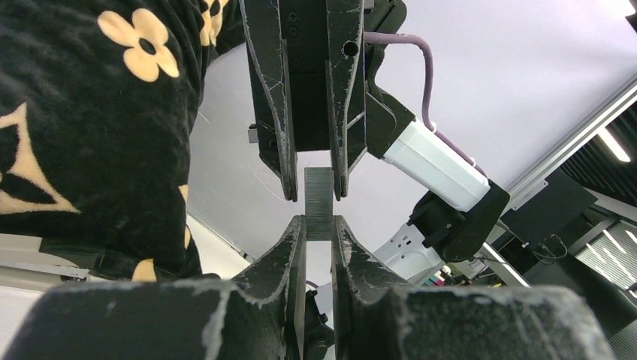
real distance the point at (315, 40) to the point at (53, 238): 39.7 cm.
real distance the point at (482, 121) to the point at (591, 235): 427.3 cm.
real distance the point at (107, 201) to the point at (186, 244): 16.8 cm.
less depth (the point at (186, 244) vs the point at (591, 235)): The point at (186, 244).
the point at (53, 238) depth (from camera): 38.0 cm.
